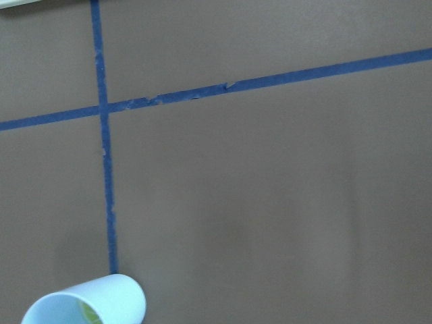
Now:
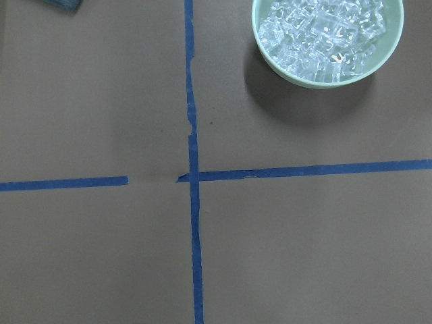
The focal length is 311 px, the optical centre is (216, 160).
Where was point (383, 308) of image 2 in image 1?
out of view
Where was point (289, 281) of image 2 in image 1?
out of view
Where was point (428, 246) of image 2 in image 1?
out of view
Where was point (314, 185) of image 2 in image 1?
out of view
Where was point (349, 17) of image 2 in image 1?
out of view
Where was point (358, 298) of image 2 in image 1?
out of view
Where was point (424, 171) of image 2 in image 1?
out of view
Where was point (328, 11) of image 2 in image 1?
out of view
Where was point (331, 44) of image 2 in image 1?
out of view
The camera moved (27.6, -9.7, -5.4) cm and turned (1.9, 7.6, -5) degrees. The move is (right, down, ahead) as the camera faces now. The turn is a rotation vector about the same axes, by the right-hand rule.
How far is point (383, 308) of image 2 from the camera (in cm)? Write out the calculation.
In image 1: out of view, so can't triangulate
Estimated depth ≈ 31.0 cm
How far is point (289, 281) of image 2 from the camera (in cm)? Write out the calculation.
In image 1: out of view, so can't triangulate
Estimated depth ≈ 31.9 cm
